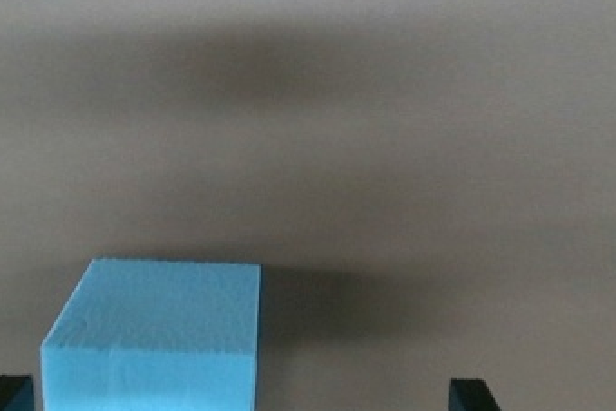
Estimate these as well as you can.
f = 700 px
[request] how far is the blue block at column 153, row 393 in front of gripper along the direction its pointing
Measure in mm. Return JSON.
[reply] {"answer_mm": 41}
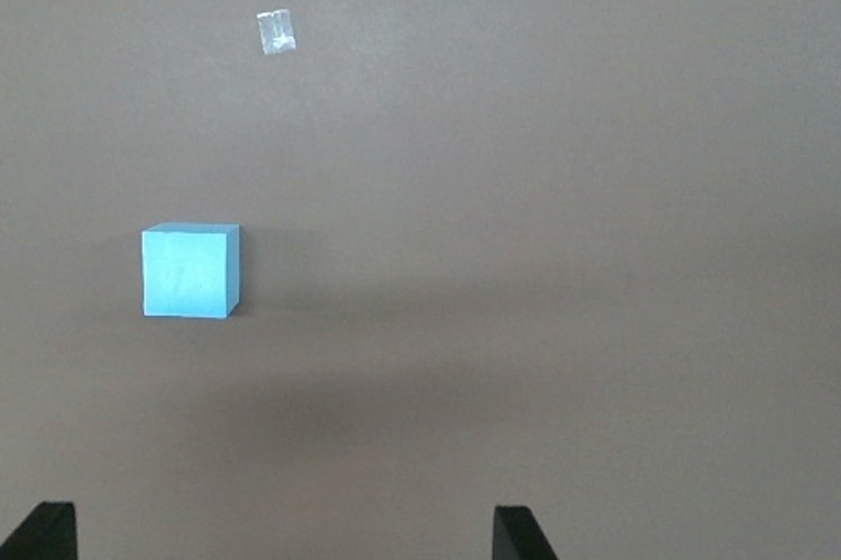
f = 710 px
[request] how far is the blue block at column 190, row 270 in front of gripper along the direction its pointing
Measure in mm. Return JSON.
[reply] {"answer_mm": 335}
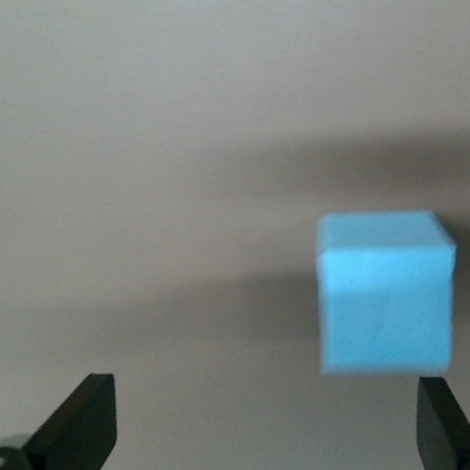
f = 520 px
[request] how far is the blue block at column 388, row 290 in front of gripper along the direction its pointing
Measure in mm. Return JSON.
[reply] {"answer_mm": 59}
